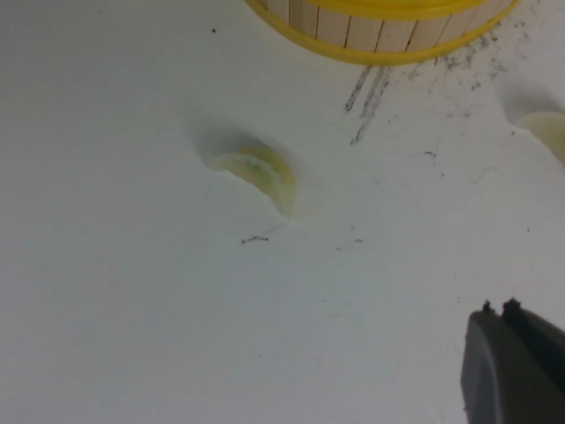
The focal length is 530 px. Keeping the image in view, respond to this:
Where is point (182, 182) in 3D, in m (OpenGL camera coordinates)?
(-0.063, 0.018, -0.337)

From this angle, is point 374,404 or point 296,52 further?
point 296,52

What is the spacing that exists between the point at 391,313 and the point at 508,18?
0.208m

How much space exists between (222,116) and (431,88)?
135 mm

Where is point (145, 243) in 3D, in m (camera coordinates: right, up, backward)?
(-0.085, -0.019, -0.330)

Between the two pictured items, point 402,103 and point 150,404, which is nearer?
point 150,404

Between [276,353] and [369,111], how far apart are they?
0.530ft

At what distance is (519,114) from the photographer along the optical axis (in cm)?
33.9

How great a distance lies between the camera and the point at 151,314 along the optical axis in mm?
321

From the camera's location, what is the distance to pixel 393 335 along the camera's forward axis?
1.029ft

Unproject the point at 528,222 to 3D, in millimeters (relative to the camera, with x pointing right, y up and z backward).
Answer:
(150, -7, -325)

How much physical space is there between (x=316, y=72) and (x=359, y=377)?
0.193 metres

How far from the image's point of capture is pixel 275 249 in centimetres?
32.7

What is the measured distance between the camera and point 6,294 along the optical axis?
32.7cm

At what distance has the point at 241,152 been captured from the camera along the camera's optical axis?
32.6 cm

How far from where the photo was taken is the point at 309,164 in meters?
0.337

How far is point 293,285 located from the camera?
322mm

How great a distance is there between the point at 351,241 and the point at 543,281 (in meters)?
0.116

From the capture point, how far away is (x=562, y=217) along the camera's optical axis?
1.064 ft

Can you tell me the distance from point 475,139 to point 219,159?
0.161 m

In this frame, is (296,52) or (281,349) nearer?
(281,349)
